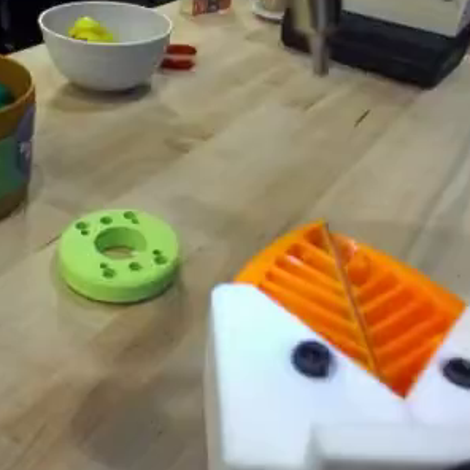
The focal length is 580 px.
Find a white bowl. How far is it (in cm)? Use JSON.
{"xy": [116, 65], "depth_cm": 62.1}
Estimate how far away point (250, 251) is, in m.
0.456
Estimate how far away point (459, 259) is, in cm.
47.0
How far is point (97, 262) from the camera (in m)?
0.399
